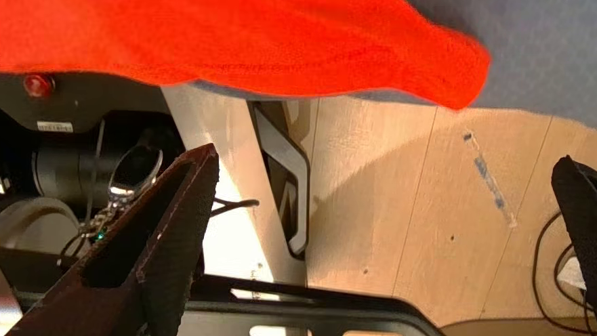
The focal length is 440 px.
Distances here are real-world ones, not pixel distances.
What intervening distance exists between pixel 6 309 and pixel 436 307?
3.031 ft

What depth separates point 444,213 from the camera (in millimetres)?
875

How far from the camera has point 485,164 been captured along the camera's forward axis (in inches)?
31.77

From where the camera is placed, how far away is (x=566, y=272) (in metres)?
0.892

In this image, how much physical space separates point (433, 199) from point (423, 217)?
47mm

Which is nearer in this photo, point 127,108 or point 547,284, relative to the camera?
point 127,108

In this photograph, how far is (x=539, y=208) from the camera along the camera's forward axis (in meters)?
0.831

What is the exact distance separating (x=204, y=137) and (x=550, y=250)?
30.32 inches

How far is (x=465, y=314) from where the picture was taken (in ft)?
3.286

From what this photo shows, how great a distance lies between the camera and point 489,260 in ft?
3.008

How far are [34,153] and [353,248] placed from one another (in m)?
0.602

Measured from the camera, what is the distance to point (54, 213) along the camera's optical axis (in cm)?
42.4

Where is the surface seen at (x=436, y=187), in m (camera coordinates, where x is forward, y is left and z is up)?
(0.848, -0.277, -0.039)

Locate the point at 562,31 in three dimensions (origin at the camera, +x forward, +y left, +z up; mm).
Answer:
(156, -101, 52)

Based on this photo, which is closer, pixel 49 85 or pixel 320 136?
pixel 49 85

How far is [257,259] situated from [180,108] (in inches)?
9.11

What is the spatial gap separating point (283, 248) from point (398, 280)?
0.441m

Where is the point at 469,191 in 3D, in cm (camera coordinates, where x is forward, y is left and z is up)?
(84.2, -34.4, -4.7)

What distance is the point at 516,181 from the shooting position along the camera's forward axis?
2.662 feet

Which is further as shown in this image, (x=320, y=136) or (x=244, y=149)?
(x=320, y=136)

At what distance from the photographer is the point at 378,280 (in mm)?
977
